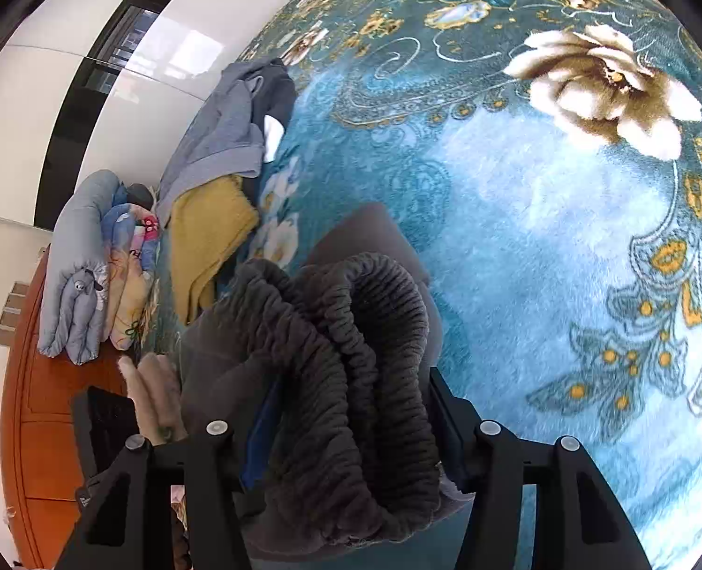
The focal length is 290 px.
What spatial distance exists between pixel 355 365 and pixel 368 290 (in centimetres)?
3.0

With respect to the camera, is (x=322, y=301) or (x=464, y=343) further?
(x=464, y=343)

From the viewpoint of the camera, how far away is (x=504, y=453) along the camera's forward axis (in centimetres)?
5.8

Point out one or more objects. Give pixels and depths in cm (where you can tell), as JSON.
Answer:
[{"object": "ribbed elastic waistband", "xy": [352, 366], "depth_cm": 10.1}, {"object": "blanket", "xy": [563, 239], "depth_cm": 12.1}, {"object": "orange wooden headboard", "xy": [28, 399]}]

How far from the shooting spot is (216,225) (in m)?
0.317

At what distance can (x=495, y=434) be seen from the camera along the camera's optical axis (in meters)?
0.066

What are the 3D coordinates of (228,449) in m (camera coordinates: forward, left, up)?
(0.064, 0.034, -0.044)

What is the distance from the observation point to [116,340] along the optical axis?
724mm

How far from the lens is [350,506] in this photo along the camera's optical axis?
0.070 m

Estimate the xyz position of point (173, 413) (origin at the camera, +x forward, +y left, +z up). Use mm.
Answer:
(357, 278, -195)

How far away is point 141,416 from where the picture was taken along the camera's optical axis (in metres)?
0.323

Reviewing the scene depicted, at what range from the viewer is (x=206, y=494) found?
0.046m

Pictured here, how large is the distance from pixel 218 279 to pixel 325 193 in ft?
0.692

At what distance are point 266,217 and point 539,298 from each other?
29.4cm

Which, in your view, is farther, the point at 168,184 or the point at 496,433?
the point at 168,184

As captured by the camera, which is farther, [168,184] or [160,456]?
[168,184]

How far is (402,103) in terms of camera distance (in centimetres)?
21.9
